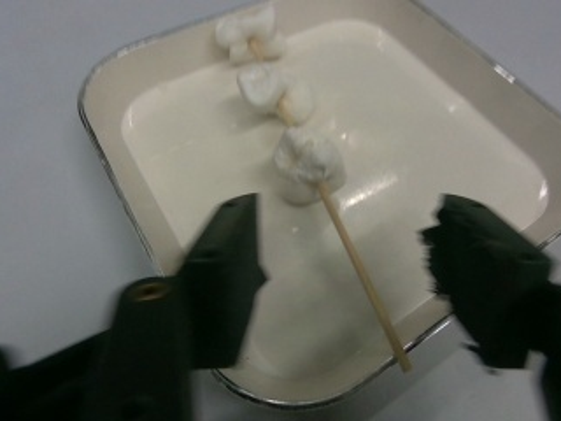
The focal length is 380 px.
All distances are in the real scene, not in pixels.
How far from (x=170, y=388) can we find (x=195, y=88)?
0.470ft

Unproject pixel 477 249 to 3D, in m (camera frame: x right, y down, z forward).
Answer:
(0.039, 0.008, 0.072)

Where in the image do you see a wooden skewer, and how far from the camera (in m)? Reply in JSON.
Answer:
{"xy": [363, 278], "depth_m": 0.121}

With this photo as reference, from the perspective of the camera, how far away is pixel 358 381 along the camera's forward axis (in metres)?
0.094

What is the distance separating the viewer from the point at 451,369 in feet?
0.364

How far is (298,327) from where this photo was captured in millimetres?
118

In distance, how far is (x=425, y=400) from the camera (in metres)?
0.107

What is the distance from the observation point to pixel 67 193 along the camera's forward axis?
14.7 centimetres

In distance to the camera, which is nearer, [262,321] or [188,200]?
[262,321]

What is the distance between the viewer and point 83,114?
0.139 metres

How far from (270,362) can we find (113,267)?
62 millimetres

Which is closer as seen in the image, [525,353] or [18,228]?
[525,353]

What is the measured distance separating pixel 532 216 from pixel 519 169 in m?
0.021

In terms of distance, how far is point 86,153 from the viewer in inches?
6.14

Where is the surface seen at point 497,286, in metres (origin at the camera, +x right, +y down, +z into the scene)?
(0.040, 0.014, 0.067)

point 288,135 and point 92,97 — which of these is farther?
point 92,97

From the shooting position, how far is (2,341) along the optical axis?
121 millimetres

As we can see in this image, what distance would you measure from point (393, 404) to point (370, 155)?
89 millimetres
